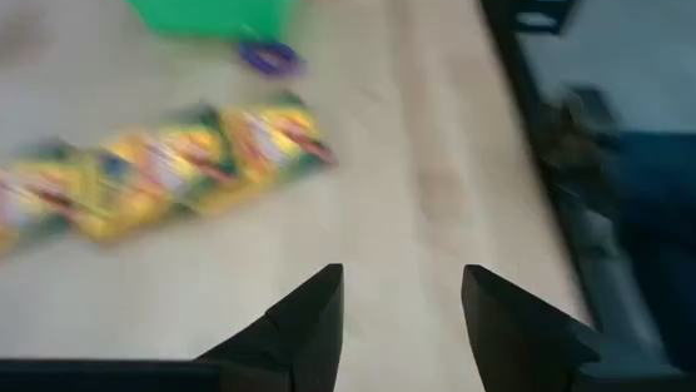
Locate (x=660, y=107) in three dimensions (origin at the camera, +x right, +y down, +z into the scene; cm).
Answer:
(102.6, -29.2, 129.2)

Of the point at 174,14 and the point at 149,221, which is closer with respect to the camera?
the point at 149,221

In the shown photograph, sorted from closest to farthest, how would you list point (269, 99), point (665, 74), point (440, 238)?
point (440, 238) < point (269, 99) < point (665, 74)

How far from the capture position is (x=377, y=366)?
231mm

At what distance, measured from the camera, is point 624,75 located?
53.64 inches

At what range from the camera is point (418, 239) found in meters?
0.277

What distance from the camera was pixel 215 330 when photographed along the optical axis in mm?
241

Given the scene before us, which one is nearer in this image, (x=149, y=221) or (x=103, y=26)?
(x=149, y=221)

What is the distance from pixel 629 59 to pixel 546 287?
1.549 metres

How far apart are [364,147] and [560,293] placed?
0.571ft

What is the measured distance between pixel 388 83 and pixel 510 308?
0.309 metres

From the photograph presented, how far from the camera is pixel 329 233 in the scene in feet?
0.913

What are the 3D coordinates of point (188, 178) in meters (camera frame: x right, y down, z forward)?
(-0.108, -0.012, 0.279)

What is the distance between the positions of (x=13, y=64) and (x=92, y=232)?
0.674 feet

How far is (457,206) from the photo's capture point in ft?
0.962

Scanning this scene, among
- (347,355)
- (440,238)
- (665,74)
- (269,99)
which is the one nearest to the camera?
(347,355)

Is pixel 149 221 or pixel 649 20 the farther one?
pixel 649 20

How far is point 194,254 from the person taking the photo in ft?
0.876

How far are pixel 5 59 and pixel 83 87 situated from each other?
0.080 meters

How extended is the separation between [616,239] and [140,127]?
1.219ft

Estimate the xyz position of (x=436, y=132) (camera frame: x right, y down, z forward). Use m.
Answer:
(0.072, -0.052, 0.331)

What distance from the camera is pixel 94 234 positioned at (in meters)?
0.265

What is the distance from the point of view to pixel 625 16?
155.8 cm
